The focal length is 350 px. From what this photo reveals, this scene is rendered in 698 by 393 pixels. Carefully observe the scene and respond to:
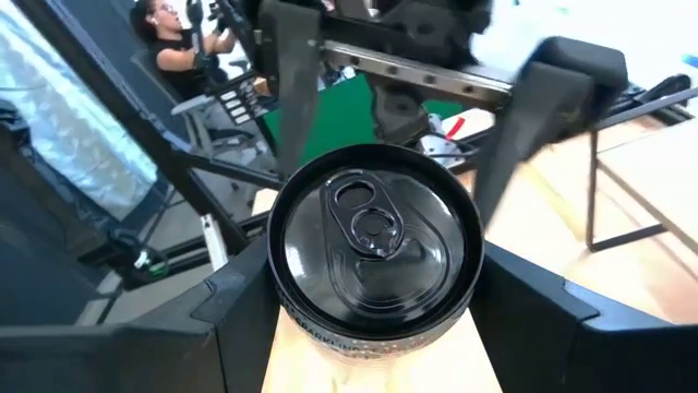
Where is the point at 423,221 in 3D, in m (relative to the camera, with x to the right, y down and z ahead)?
(0.019, 0.006, 0.090)

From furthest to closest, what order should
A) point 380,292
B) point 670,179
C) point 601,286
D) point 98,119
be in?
point 98,119
point 601,286
point 670,179
point 380,292

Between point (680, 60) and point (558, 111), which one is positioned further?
point (680, 60)

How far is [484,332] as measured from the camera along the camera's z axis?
0.298 feet

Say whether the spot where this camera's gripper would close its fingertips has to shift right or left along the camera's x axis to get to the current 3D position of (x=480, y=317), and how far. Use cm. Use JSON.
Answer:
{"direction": "right", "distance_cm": 2.5}

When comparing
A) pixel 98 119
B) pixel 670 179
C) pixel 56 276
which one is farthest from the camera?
pixel 98 119

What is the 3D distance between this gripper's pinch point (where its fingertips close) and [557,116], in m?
0.111

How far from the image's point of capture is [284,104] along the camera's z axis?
154 millimetres

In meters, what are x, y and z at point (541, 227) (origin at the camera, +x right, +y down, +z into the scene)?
(0.261, 0.043, 0.474)

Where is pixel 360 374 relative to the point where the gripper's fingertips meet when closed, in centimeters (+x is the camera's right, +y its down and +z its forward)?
(0.6, 19.5, 31.3)

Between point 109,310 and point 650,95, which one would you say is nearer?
point 650,95

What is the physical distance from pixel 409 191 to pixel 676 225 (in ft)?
0.924

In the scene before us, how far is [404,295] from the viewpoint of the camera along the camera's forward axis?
81mm

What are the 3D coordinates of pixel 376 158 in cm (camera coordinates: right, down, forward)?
(0.8, -1.0, 9.7)

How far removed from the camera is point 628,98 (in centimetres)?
56.0

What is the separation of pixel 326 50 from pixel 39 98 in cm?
294.8

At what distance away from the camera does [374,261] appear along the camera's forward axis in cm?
8.4

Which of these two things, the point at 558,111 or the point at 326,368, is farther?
the point at 326,368

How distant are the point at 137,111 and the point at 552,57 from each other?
53.3 centimetres

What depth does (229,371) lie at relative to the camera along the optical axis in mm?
66

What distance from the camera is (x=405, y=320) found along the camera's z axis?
0.078m

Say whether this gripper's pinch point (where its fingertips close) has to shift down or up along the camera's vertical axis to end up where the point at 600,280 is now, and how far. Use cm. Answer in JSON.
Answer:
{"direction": "down", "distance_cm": 7.6}

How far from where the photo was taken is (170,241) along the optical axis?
2.648 metres

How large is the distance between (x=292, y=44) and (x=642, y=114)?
2.046 feet

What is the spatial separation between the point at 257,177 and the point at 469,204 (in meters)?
0.538

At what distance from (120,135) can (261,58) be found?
3.095 metres

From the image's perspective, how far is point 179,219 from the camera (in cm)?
285.9
